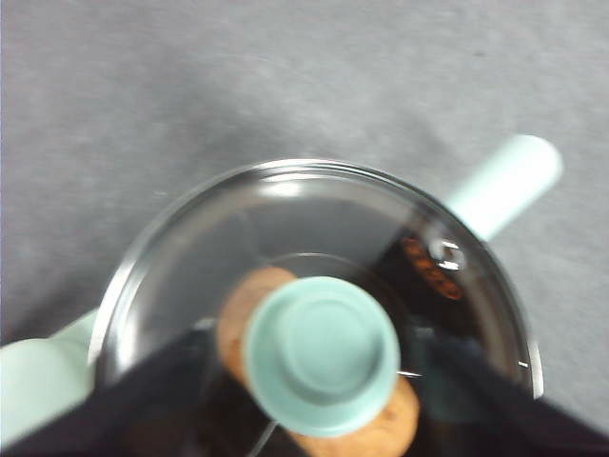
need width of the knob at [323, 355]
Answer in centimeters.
4.8

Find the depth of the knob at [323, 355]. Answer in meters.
0.118

